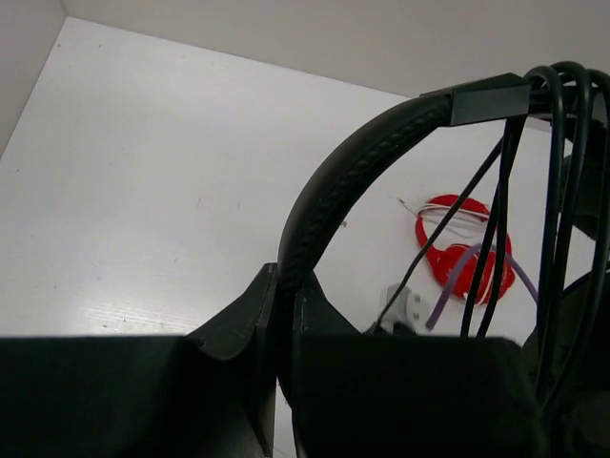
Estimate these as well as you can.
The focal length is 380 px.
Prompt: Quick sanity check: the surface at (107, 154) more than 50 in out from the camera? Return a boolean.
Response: false

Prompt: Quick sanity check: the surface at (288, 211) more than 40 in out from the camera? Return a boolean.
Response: false

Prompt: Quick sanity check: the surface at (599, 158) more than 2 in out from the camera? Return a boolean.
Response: true

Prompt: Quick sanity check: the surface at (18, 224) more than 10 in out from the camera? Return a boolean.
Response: true

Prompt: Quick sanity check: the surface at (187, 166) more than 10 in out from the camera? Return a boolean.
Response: true

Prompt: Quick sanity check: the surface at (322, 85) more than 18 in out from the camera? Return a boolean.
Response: true

